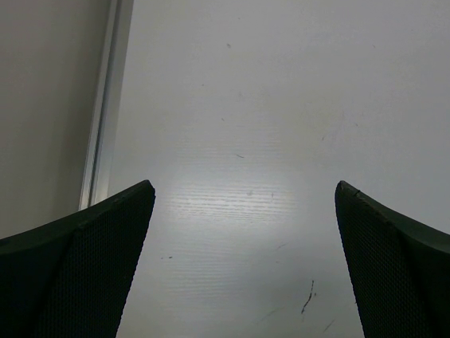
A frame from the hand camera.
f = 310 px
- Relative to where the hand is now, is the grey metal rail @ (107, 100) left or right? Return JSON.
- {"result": "left"}
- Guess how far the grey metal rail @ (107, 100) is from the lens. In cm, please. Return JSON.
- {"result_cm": 46.1}
